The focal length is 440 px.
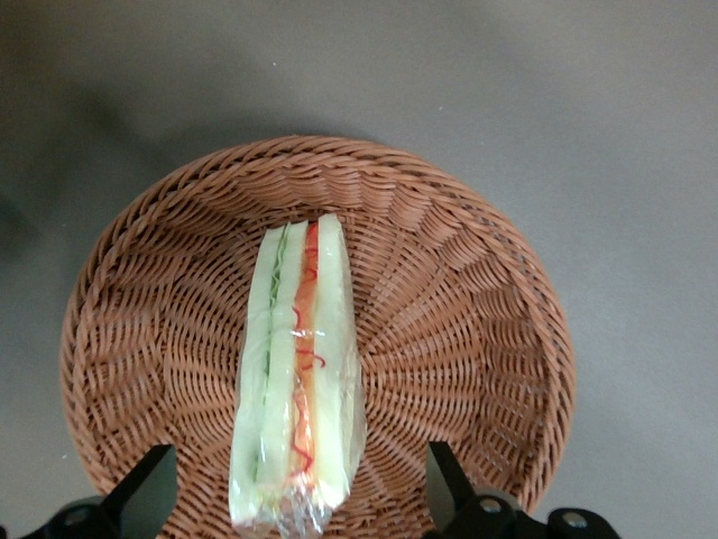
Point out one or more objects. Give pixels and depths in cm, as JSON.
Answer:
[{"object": "sandwich", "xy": [297, 371], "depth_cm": 19.6}]

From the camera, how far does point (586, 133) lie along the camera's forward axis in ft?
0.870

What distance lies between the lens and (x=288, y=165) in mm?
218

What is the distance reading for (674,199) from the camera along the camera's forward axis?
0.272m

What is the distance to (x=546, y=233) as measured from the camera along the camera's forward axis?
0.278 m

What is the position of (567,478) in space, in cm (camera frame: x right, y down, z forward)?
(14.8, 14.7, 31.2)

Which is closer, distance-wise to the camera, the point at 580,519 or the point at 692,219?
the point at 580,519

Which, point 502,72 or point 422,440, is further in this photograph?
point 422,440

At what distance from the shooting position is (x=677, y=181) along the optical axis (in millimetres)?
270

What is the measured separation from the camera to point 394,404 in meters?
0.284

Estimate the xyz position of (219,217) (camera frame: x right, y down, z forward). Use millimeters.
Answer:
(-83, -34, 253)

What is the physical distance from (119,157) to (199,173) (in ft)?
0.291

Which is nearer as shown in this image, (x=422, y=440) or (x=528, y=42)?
(x=528, y=42)

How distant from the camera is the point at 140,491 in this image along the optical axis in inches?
4.57

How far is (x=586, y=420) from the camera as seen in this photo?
0.304 m

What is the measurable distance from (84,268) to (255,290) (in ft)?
0.304

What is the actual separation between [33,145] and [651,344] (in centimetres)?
42.2

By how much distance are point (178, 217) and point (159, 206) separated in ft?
0.047
